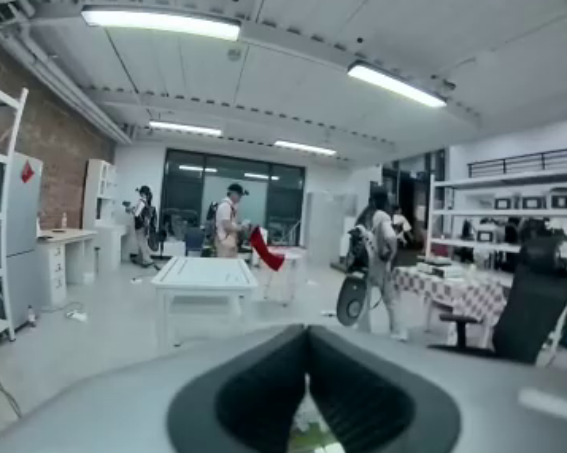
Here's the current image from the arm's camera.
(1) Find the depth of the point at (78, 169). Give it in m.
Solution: Roughly 3.267 m.
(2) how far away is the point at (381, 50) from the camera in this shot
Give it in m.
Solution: Roughly 1.868 m.
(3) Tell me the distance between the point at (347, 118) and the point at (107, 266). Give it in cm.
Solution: Roughly 479.4 cm.
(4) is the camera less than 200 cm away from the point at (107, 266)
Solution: Nope.
